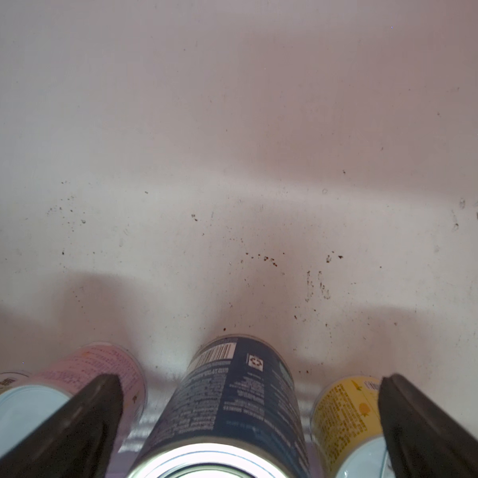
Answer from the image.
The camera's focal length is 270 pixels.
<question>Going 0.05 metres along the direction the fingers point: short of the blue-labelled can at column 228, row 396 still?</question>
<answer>No.</answer>
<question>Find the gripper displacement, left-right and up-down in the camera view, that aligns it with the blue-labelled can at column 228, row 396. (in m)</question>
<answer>0.013 to the left and 0.033 down</answer>
